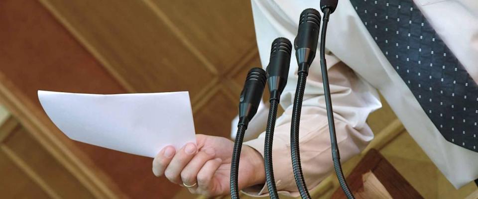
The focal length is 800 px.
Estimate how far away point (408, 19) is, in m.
1.293
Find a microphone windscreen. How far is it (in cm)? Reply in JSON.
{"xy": [252, 92], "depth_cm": 105.6}
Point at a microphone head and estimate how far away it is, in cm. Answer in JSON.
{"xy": [279, 66], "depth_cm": 102.8}
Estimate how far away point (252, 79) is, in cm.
106.4
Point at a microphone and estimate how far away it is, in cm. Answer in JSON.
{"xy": [307, 38], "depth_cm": 101.9}
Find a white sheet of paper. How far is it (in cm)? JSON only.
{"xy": [123, 119], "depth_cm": 109.4}
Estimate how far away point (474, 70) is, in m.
1.240
